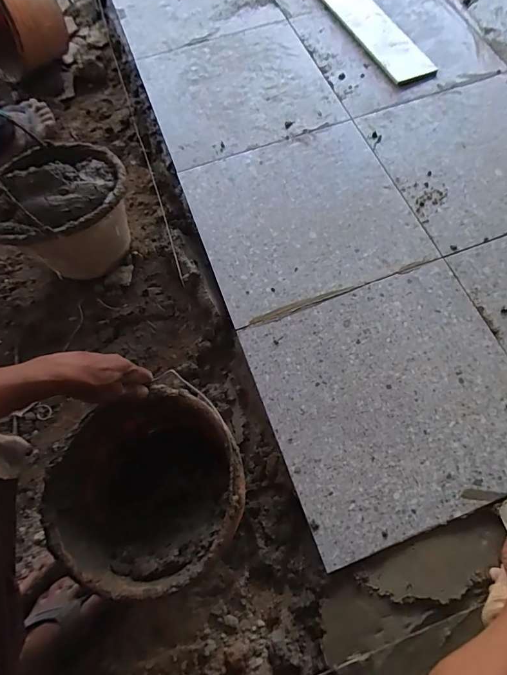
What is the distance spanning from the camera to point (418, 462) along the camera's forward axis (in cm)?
56.3

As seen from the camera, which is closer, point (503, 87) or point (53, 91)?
point (503, 87)

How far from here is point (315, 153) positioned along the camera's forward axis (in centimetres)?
87.3

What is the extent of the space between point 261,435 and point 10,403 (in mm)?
362

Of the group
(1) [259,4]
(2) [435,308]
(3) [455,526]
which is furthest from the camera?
(1) [259,4]

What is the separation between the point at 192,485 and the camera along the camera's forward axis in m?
0.61

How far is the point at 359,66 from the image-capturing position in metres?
0.98

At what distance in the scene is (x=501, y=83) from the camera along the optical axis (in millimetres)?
909

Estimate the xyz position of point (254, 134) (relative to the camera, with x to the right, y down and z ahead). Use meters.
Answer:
(0.009, -0.441, 0.918)

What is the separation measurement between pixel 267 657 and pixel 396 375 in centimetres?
44.8

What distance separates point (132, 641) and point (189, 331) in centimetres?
49.9

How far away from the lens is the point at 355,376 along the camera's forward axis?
0.64m

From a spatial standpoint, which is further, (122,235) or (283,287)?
(122,235)

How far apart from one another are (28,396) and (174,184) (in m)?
0.62

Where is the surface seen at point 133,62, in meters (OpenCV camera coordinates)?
(-0.306, -0.714, 1.141)

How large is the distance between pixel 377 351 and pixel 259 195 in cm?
40.6

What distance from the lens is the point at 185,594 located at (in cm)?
58.3

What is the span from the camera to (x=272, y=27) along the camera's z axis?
1089 mm

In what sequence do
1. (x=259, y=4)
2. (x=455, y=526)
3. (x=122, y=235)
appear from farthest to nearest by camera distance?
(x=259, y=4) → (x=122, y=235) → (x=455, y=526)

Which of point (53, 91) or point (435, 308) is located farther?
point (53, 91)

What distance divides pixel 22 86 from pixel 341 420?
128.9 cm

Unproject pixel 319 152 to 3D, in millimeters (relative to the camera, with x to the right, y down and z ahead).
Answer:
(145, -387, 871)

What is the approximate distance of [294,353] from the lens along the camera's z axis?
0.67m
